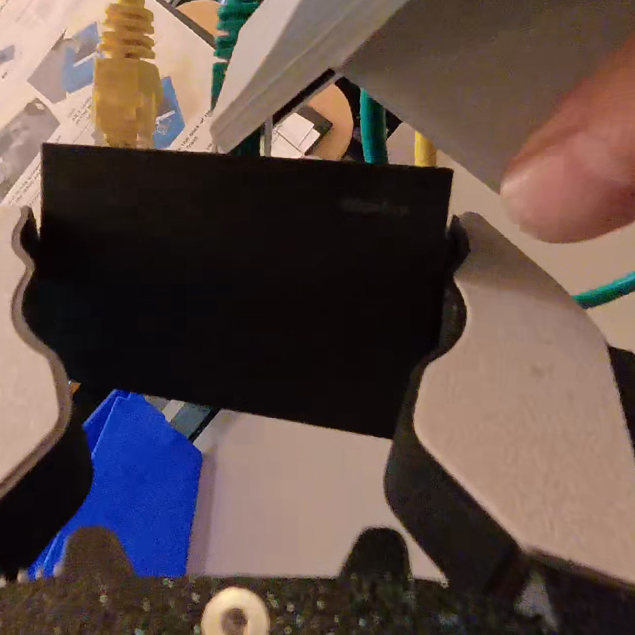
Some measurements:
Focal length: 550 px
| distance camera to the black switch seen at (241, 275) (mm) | 108 |
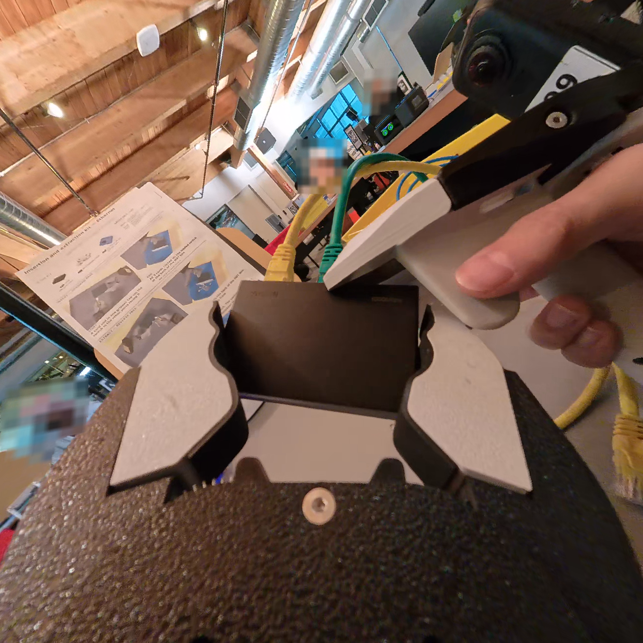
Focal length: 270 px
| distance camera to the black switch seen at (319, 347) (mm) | 111 |
